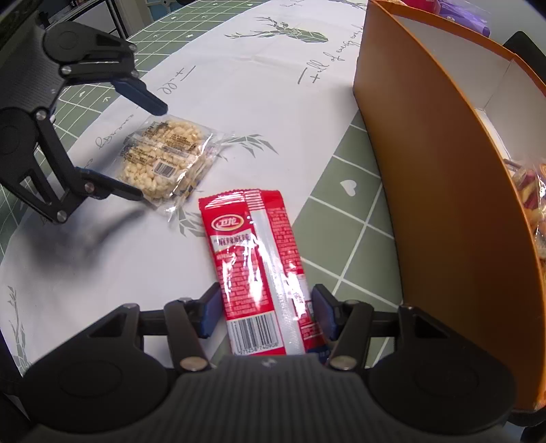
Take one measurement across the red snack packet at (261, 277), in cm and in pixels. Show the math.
Real span ≈ 4.6 cm
Edges: (221, 287), (302, 268)
Apparent span = √((302 − 221)² + (287 − 268)²) = 83 px
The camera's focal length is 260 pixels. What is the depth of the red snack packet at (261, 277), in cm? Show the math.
Distance = focal length × real span / apparent span = 260 × 4.6 / 83 = 14.4 cm
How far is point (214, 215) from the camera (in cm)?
15.1
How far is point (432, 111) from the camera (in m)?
0.108
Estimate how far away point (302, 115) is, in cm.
22.8
